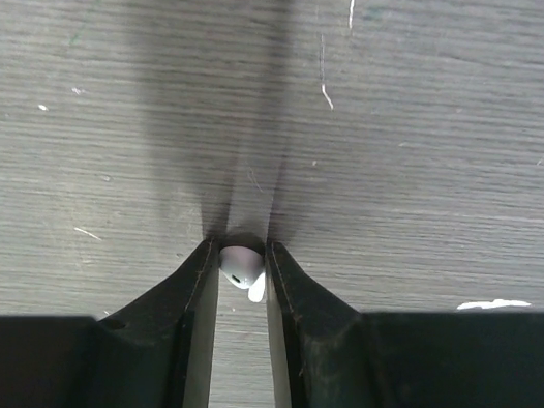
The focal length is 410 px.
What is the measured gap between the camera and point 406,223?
0.474 ft

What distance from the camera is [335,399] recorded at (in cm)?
4.7

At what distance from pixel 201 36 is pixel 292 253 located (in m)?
0.085

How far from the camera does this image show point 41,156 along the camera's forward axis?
0.118m

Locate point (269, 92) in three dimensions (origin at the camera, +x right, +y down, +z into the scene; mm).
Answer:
(-1, -29, 107)

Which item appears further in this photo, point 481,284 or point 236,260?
point 481,284

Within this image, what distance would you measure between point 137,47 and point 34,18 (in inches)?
0.94

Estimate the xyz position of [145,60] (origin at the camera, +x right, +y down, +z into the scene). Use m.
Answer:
(-0.032, -0.036, 0.099)

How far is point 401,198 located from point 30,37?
0.380 feet

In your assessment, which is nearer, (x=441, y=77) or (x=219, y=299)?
(x=441, y=77)

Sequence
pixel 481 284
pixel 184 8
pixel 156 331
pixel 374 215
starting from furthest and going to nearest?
pixel 481 284
pixel 374 215
pixel 184 8
pixel 156 331

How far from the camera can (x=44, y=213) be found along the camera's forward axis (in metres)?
0.134

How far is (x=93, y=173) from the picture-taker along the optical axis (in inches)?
4.84

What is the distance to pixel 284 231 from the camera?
0.475ft

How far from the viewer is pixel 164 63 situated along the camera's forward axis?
100mm

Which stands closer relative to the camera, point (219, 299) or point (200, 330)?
point (200, 330)

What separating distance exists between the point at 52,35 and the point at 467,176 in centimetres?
12.5

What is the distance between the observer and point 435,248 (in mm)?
155

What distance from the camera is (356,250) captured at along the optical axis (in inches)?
6.03

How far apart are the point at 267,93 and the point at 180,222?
0.185 ft

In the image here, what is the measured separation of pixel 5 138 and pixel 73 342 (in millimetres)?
105

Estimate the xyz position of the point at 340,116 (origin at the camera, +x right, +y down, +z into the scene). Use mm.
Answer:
(19, -24, 113)

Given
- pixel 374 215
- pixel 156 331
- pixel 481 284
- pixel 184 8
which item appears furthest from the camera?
pixel 481 284
